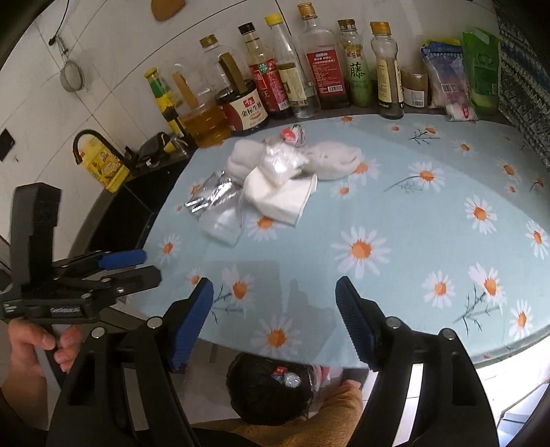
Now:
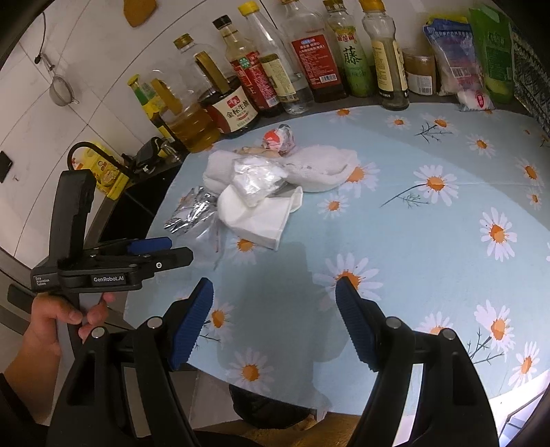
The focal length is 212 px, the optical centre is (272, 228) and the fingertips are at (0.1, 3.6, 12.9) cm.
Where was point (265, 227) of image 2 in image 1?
[290, 203]
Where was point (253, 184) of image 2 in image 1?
[282, 166]
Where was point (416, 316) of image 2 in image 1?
[420, 275]
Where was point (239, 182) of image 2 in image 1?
[270, 162]
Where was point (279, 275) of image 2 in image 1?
[300, 246]
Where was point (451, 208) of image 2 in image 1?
[440, 194]
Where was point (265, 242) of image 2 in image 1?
[288, 217]
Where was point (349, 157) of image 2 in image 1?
[356, 152]
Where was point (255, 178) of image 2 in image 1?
[284, 161]
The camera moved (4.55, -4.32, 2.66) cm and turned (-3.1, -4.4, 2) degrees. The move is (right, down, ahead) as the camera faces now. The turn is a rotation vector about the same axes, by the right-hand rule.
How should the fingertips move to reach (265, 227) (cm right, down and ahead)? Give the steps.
In image 1: (290, 203)
Lens distortion: small
Without the rotation = (290, 203) rotated by (3.1, 4.4, -2) degrees = (306, 190)
Disparity in x = 306 - 265 = 41 px
Pixels from centre = 306 - 272 = 34 px
Depth = (focal length × move right - pixels from centre × move ahead) / disparity = (212 × 4.55 - 34 × 2.66) / 41 = (964.6 - 90.44) / 41 = 874.16 / 41 = 21.3 cm
Right of the camera = (x - centre x) × depth / focal length = (265 - 272) × 21.3 / 212 = -0.7 cm
Down from the camera = (y - centre y) × depth / focal length = (227 - 228) × 21.3 / 212 = -0.1 cm
Offset = (right, down, depth) - fingertips = (-0.7, -0.1, 21.3) - (0.1, 3.6, 12.9) = (-0.8, -3.7, 8.4) cm
Between the fingers? no
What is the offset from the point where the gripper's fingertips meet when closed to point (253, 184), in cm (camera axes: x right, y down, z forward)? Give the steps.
In image 1: (282, 166)
Lens distortion: small
Without the rotation = (282, 166) rotated by (3.1, 4.4, -2) degrees = (296, 152)
Disparity in x = 296 - 253 = 43 px
Pixels from centre = 296 - 272 = 24 px
Depth = (focal length × move right - pixels from centre × move ahead) / disparity = (212 × 4.55 - 24 × 2.66) / 43 = (964.6 - 63.84) / 43 = 900.76 / 43 = 20.9 cm
Right of the camera = (x - centre x) × depth / focal length = (253 - 272) × 20.9 / 212 = -1.9 cm
Down from the camera = (y - centre y) × depth / focal length = (184 - 228) × 20.9 / 212 = -4.3 cm
Offset = (right, down, depth) - fingertips = (-1.9, -4.3, 20.9) - (0.1, 3.6, 12.9) = (-2.0, -7.9, 8.0) cm
Between the fingers? no
